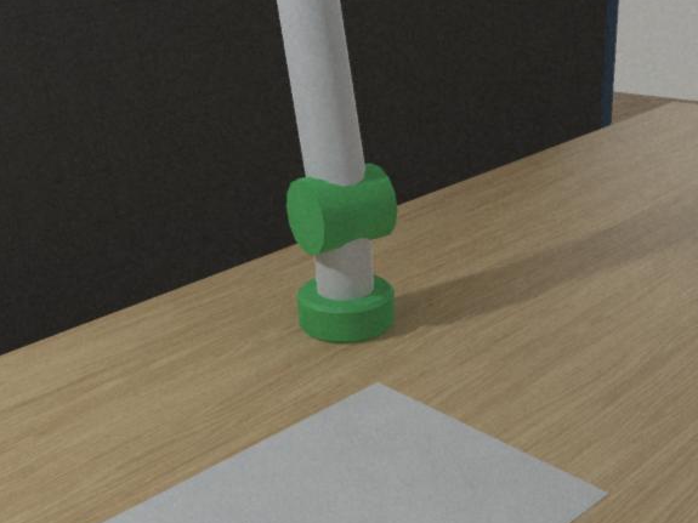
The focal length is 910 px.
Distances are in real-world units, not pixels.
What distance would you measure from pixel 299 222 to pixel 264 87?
392 millimetres

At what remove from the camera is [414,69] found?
4.322ft

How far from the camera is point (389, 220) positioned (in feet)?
2.57

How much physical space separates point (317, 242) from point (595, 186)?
53.9cm

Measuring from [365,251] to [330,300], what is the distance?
5.3 cm

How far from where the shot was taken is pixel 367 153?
1.29m

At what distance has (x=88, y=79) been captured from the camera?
95.4cm

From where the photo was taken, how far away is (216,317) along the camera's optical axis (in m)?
0.86

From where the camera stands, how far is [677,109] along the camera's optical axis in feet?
5.03

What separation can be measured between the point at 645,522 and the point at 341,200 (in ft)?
1.12

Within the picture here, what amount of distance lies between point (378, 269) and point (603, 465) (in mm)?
383

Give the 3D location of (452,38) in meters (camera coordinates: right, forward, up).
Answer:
(0.153, 1.360, 0.333)

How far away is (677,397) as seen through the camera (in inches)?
27.23

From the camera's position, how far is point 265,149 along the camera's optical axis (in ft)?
3.78

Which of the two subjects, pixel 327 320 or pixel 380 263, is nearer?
pixel 327 320

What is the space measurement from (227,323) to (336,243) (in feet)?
0.49

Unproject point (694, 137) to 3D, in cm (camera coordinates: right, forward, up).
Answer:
(51.0, 136.7, 18.3)

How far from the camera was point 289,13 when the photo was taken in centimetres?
73.9

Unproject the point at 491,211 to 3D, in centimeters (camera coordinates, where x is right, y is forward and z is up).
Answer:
(17.1, 110.3, 6.0)
